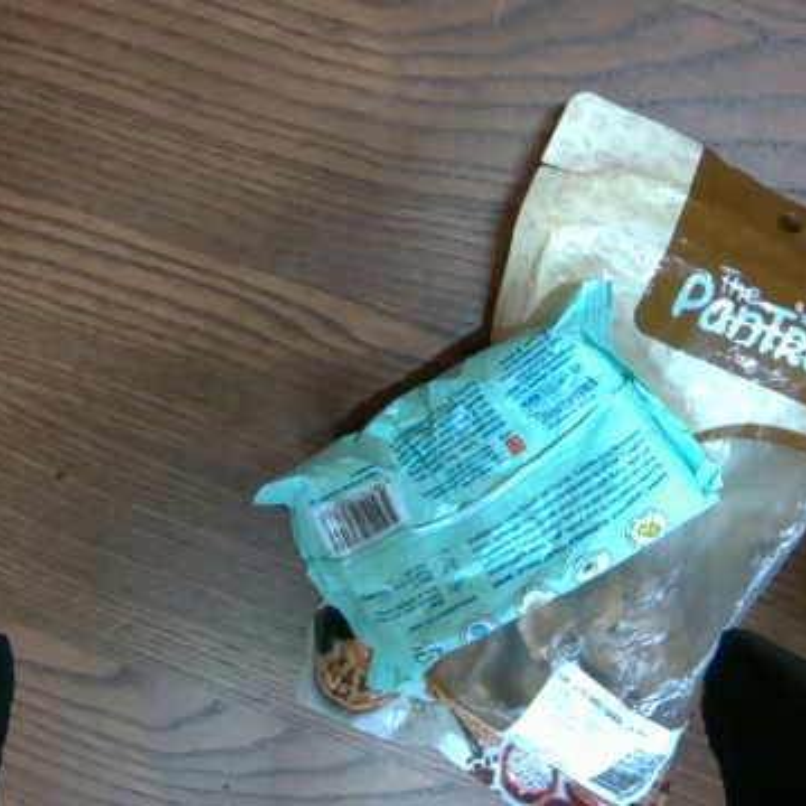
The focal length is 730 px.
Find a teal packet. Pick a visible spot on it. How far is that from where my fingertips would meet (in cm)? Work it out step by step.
Where the fingertips would meet: at (342, 663), depth ≈ 9.5 cm
Teal packet: at (522, 469), depth ≈ 21.5 cm
Ahead = object depth − fingertip depth = 21.5 − 9.5 = 12.0 cm
Right of the fingertips ≈ 5.2 cm
Down from the fingertips ≈ -1.5 cm
Straight-line distance = √(ahead² + right² + down²) = √(12.0² + 5.2² + (-1.5)²) = 13.2 cm
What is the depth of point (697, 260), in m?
0.210
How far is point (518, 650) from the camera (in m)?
0.227
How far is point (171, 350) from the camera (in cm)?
26.7
